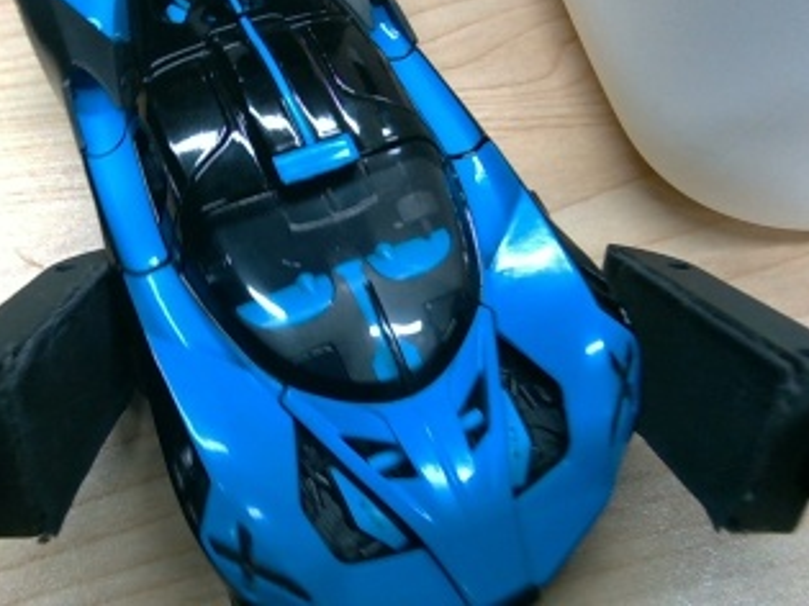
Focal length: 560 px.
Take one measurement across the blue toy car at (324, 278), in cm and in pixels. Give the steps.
Physical size ~ 5.7 cm
Opposite edges: (145, 336), (541, 208)
Size in pixels = sqrt((541 - 145)**2 + (336 - 208)**2) = 416 px
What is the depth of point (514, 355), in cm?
7.3
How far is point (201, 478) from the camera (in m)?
0.067
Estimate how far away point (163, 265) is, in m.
0.075
